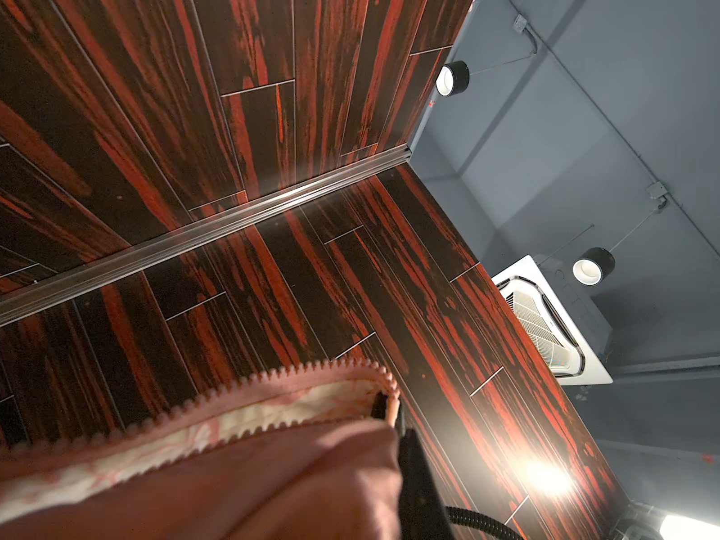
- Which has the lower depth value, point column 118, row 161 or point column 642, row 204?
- point column 118, row 161
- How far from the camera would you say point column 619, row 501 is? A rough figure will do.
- 0.64 m
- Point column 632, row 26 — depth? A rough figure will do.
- 1.66 m
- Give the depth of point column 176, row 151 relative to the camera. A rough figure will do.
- 0.49 m
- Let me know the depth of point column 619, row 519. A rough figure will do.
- 0.62 m
